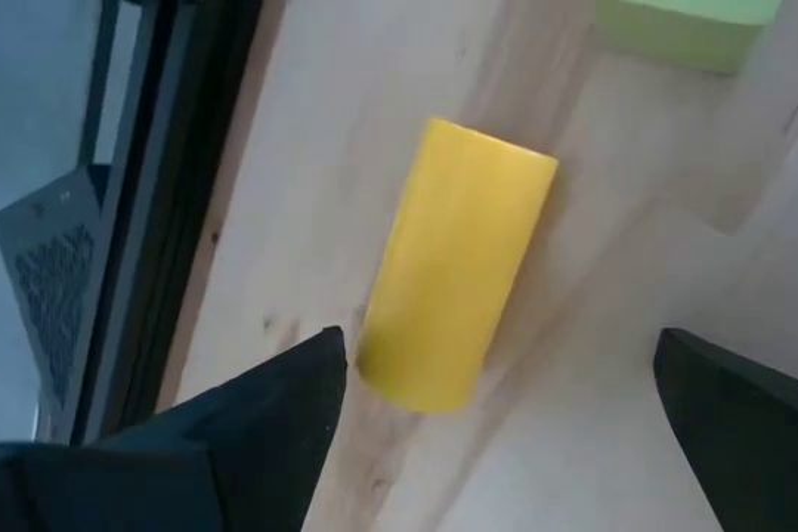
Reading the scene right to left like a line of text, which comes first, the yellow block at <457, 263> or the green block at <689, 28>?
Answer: The green block
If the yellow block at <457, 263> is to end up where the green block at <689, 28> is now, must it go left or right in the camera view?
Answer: Right
